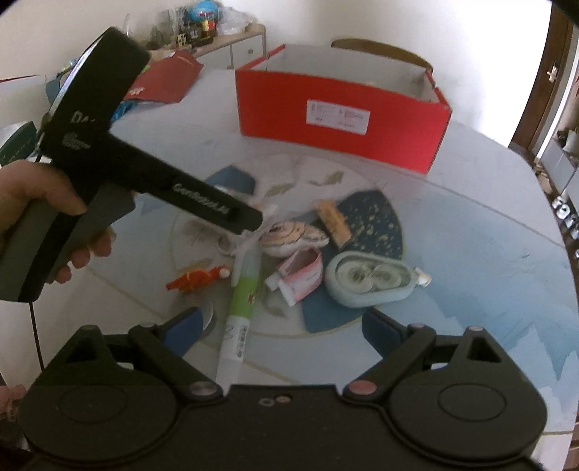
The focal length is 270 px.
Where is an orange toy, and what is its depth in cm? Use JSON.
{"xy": [195, 279], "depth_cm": 20.7}
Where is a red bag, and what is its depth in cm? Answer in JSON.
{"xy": [167, 76], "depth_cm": 48.6}
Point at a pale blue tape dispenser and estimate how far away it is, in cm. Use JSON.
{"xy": [369, 279], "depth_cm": 21.5}
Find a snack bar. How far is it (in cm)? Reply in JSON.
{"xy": [333, 223], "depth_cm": 25.0}
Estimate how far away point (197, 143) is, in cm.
36.6
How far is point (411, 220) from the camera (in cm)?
27.4
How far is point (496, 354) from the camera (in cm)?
6.1
